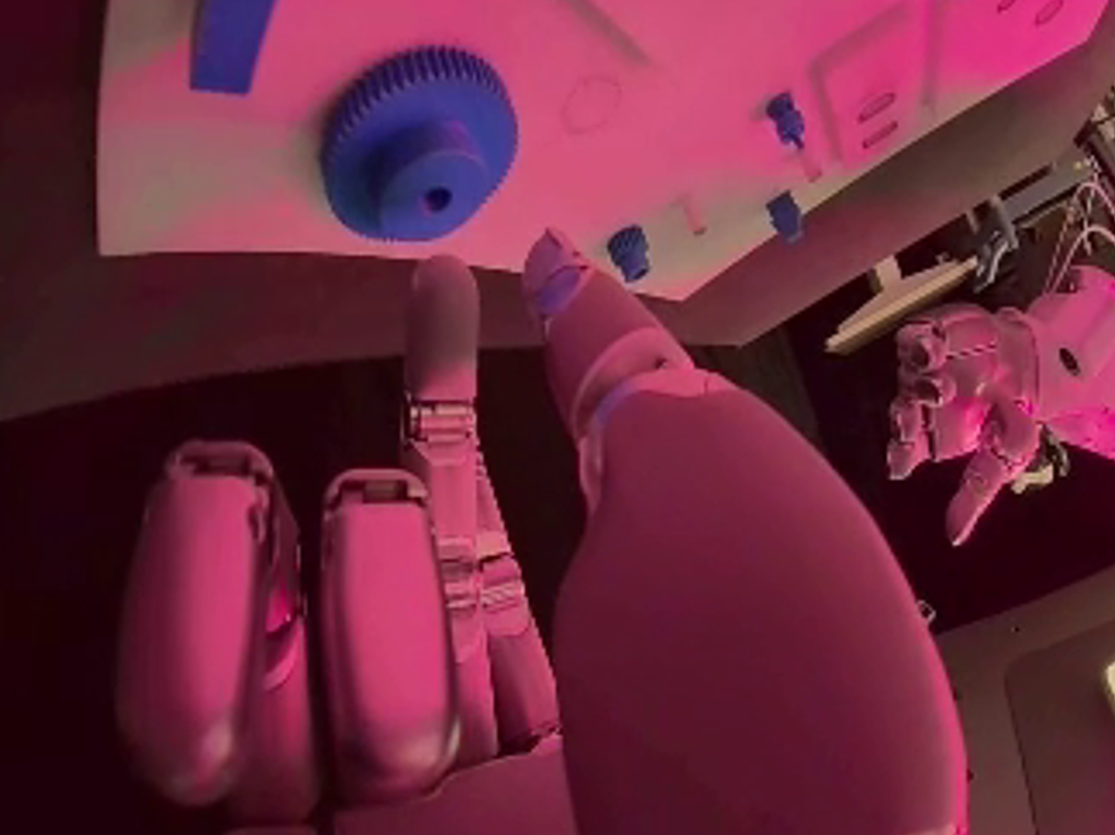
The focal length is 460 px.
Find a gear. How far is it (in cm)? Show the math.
Position in the image: (419, 136)
Opposite edges: (417, 50), (417, 239)
Span in the image = 239 - 50 = 189 px
Real span ≈ 4.5 cm
Depth = focal length × real span / span in the image = 460 × 4.5 / 189 = 11.0 cm
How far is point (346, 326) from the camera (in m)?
0.21
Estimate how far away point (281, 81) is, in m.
0.09
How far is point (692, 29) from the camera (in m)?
0.11
